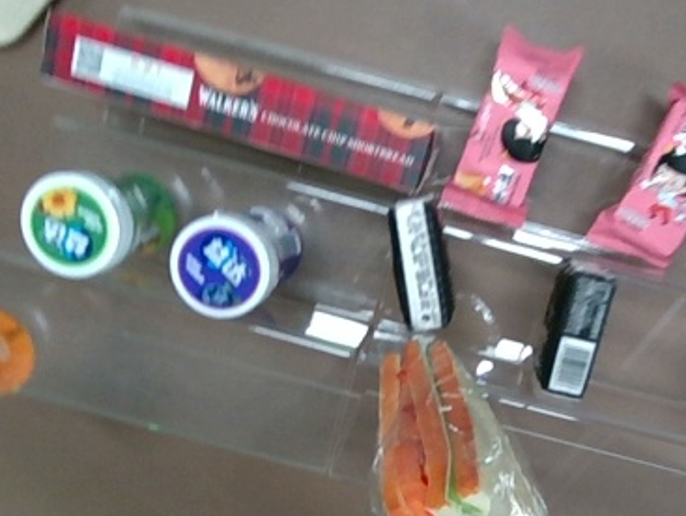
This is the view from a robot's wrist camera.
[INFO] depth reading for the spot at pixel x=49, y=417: 61 cm
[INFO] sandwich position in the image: x=455, y=468
